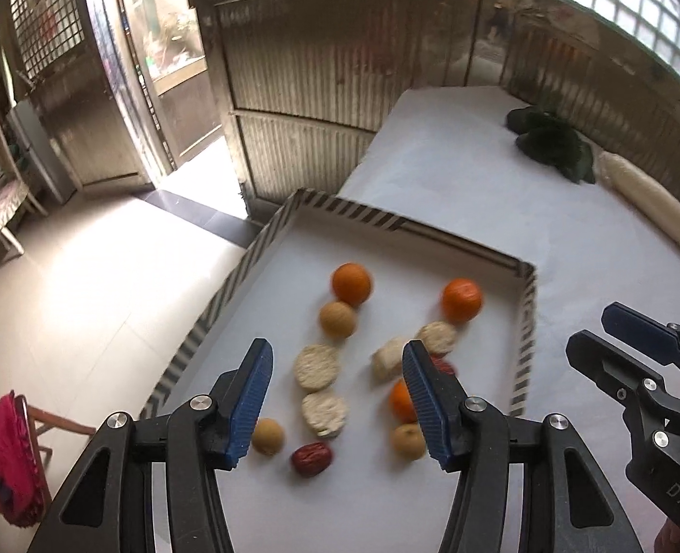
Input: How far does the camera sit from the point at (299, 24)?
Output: 22 inches
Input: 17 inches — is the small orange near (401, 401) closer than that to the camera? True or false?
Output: True
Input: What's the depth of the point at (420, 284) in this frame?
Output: 9 inches
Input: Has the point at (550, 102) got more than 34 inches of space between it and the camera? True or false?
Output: False
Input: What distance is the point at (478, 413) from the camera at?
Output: 3 inches
